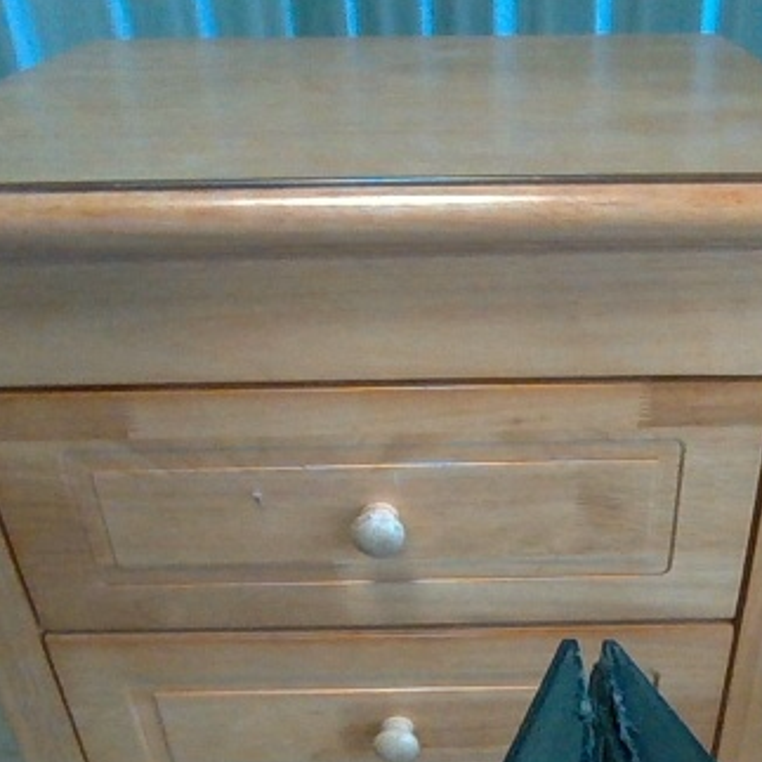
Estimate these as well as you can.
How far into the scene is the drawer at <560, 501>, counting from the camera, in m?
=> The camera is 0.455 metres from the drawer at <560, 501>.
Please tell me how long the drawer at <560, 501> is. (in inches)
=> Probably 14.4 inches.
